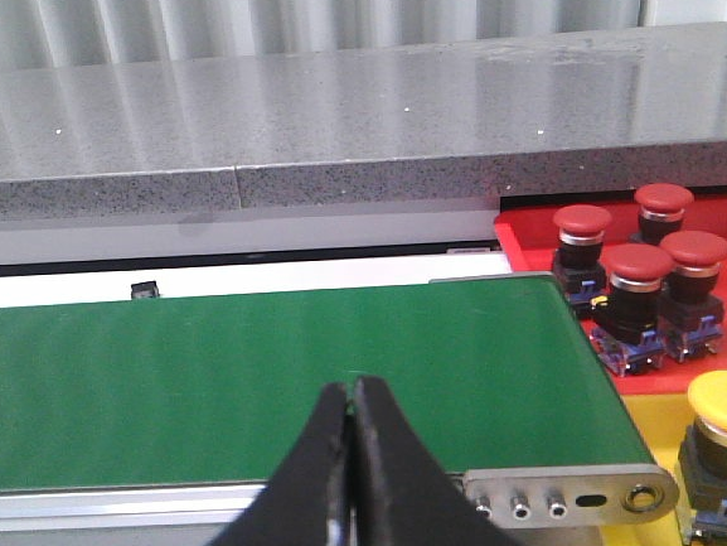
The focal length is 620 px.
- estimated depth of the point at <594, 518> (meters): 0.248
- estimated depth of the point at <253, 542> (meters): 0.066
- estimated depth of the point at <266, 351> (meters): 0.327
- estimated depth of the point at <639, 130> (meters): 0.519
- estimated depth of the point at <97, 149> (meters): 0.581
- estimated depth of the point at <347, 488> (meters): 0.083
